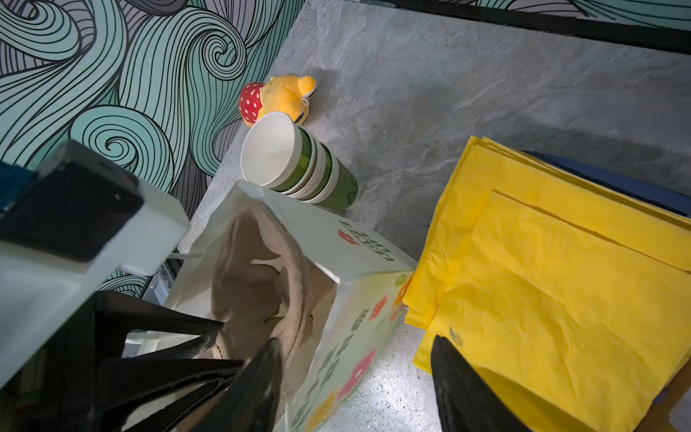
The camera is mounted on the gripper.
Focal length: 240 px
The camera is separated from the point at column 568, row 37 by 33.3 centimetres.
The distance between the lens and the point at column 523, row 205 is 25.6 centimetres.
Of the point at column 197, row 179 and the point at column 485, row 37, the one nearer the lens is the point at column 485, row 37.
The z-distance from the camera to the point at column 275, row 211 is 16.0 centimetres.
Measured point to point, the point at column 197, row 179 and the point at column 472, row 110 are 68.6 centimetres apart.
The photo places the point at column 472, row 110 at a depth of 37.3 centimetres.
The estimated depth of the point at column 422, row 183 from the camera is 38.7 centimetres.
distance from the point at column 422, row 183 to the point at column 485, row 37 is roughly 23.6 centimetres
